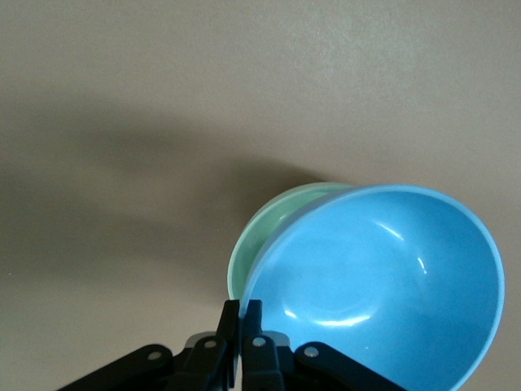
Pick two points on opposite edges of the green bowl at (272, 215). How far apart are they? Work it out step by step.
Physical span ≈ 8.4 cm
Opposite edges: (228, 275), (320, 182)
Apparent span = √((320 − 228)² + (275 − 182)²) = 131 px
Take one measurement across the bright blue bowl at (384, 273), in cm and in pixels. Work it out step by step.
Physical span ≈ 12.0 cm
Opposite edges: (271, 236), (499, 318)
Apparent span = √((499 − 271)² + (318 − 236)²) = 242 px
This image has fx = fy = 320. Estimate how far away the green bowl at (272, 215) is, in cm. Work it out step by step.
Distance from the camera = focal length × physical span / apparent span = 320 × 8.4 / 131 = 20.5 cm
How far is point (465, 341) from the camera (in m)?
0.161
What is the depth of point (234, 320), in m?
0.139
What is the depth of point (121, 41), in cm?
20.6
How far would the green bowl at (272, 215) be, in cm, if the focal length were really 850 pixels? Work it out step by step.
Distance from the camera = focal length × physical span / apparent span = 850 × 8.4 / 131 = 54.5 cm
